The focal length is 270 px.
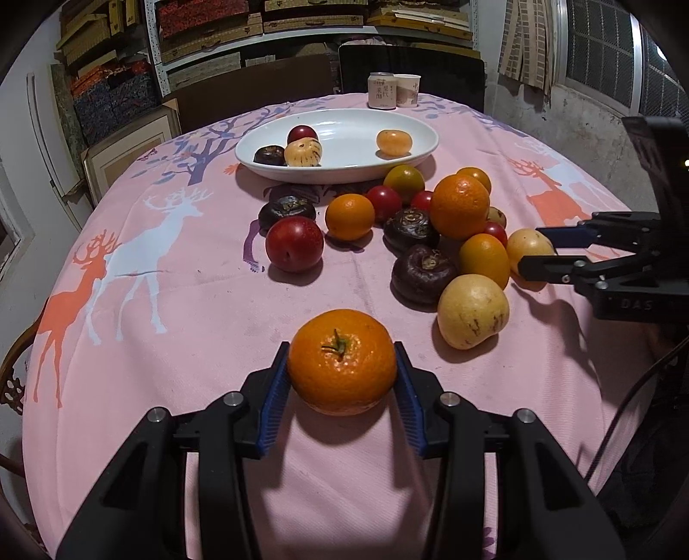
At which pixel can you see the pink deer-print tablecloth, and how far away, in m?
(172,301), 0.171 m

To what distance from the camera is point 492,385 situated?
117 millimetres

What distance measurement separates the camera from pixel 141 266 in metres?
0.200

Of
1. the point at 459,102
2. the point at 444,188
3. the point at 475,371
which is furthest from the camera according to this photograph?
the point at 459,102

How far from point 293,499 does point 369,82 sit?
672mm

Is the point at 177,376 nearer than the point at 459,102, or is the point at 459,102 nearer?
the point at 177,376

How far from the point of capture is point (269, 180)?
27.5 cm

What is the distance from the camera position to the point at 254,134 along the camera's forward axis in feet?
1.059

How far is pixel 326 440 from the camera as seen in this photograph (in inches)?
4.27

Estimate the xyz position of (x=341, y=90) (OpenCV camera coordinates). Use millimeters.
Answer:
(6, -1030, 1141)

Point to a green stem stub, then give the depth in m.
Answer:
(339,346), 0.092 m

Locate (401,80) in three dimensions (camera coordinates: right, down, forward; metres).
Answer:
(0.141, -0.466, 0.465)

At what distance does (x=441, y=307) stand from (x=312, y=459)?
0.099 m

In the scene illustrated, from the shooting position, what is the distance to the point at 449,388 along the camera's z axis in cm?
12.1

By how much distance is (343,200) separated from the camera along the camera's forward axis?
187 millimetres

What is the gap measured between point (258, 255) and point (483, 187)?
6.84 inches

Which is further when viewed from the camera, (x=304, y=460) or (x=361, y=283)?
(x=361, y=283)

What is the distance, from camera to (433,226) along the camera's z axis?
7.08 inches

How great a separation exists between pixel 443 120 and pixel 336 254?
445 millimetres
